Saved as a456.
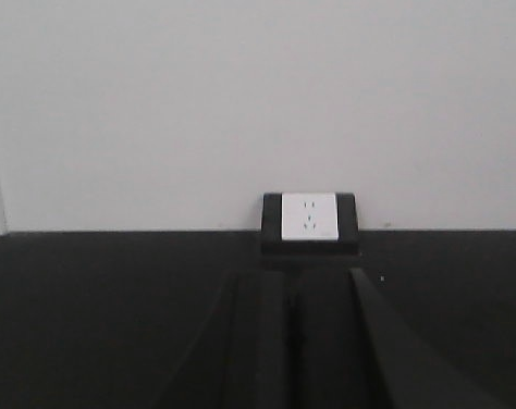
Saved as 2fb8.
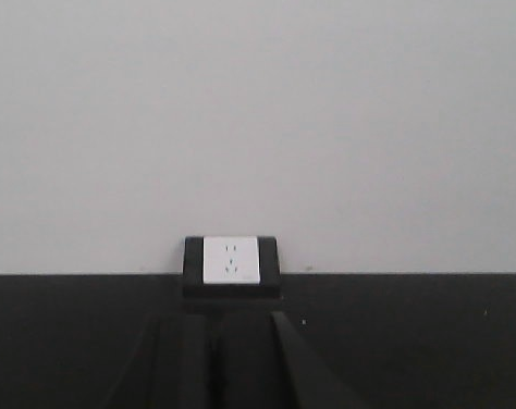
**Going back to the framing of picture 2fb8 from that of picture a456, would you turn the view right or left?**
Right

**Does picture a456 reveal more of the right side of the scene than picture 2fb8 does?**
No

